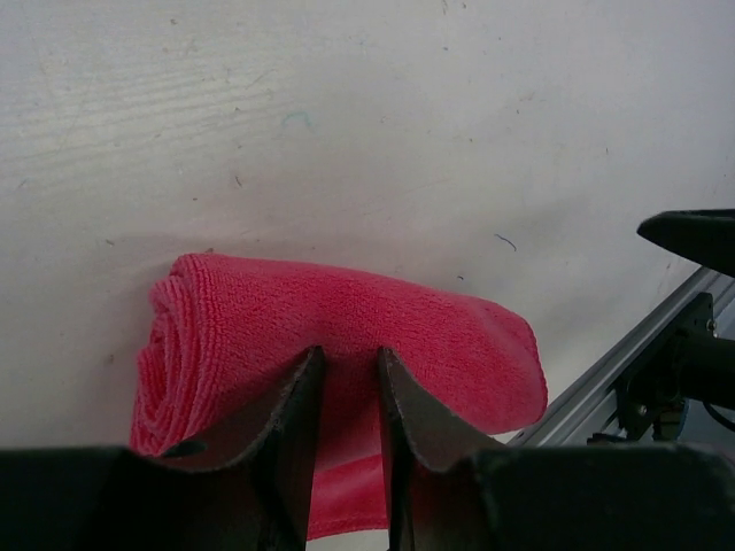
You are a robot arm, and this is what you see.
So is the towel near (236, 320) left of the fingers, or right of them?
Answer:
left
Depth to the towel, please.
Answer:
128 mm
